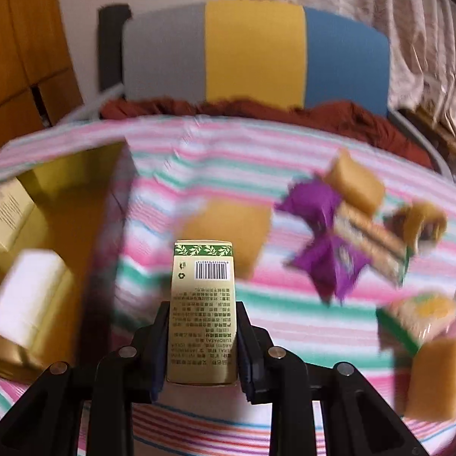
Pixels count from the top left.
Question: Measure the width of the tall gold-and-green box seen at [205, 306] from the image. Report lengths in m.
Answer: about 0.031m

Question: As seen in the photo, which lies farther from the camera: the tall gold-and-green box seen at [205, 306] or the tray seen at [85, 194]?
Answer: the tray

